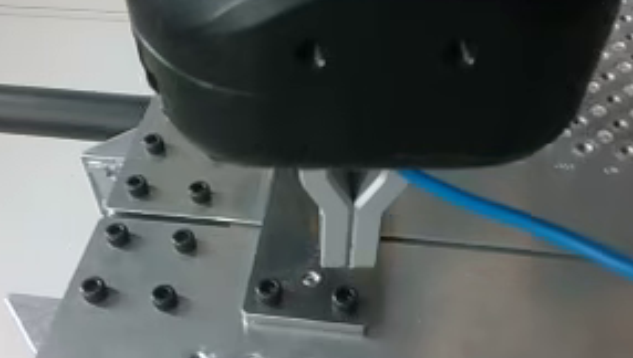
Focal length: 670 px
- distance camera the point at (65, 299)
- 0.270 meters from the camera.
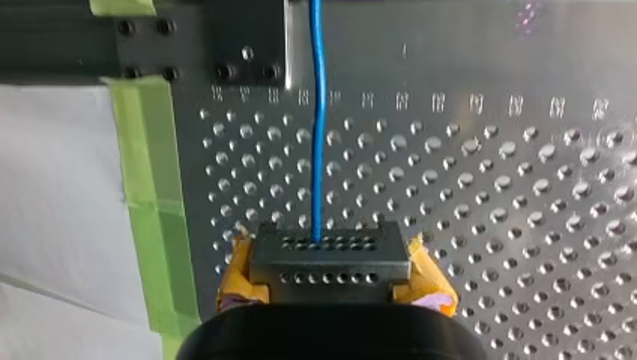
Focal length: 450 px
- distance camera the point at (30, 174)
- 0.374 meters from the camera.
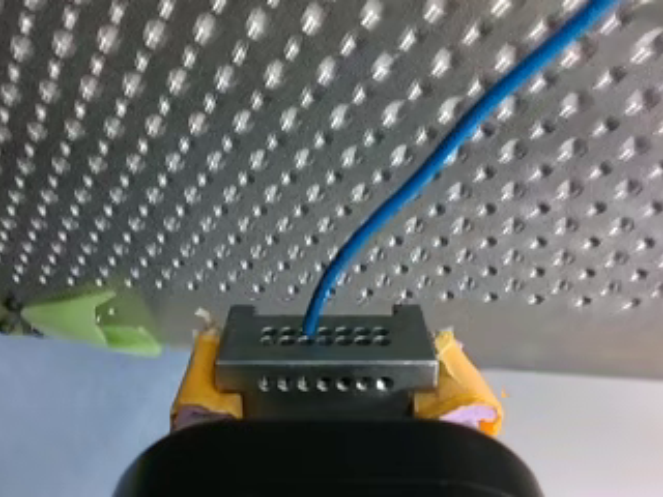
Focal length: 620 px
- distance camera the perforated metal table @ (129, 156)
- 0.278 meters from the camera.
